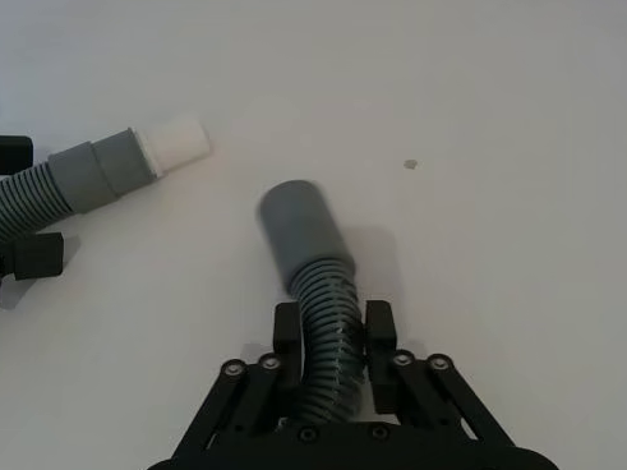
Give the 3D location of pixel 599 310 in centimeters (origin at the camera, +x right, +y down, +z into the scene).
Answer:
(9.7, 2.6, 16.7)

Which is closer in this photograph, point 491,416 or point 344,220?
point 491,416

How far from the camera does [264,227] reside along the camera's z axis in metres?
0.18

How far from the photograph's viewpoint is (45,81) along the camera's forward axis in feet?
0.87

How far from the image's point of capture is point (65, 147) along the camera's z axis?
23.6 centimetres

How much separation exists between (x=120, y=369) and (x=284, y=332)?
2.40 inches

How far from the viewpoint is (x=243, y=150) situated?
223 millimetres

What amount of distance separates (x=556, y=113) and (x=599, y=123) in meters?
0.02

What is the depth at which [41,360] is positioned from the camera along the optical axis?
0.18 m

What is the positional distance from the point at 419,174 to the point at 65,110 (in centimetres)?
17.5

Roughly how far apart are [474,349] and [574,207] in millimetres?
73

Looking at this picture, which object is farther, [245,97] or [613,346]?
[245,97]

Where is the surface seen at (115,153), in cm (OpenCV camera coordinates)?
(-8.0, -3.3, 20.4)

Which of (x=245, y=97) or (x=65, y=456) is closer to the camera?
(x=65, y=456)

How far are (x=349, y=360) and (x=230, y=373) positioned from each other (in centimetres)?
3.9

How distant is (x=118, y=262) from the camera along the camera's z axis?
19.6cm

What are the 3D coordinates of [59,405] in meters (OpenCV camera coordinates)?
(-0.087, 0.058, 0.167)

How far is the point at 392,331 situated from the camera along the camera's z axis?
159 mm

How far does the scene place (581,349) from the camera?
0.527 feet

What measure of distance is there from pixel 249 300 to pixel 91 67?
0.558 ft

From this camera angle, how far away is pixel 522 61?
0.24 meters
